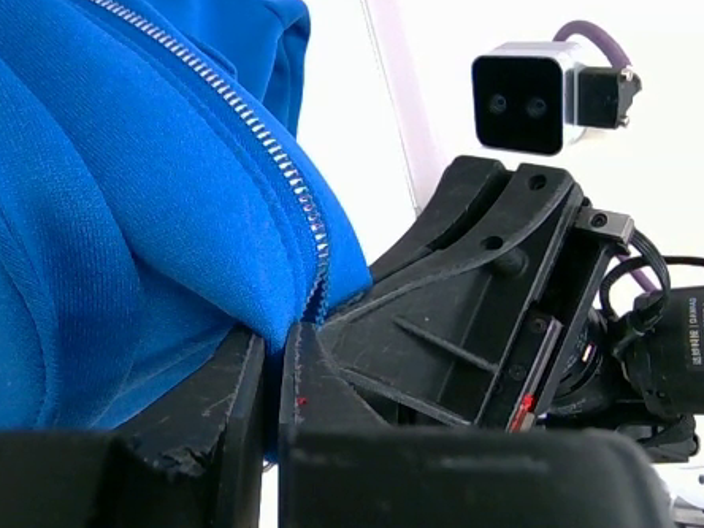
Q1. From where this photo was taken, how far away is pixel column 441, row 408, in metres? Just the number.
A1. 0.217

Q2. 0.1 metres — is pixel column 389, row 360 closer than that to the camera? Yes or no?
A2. No.

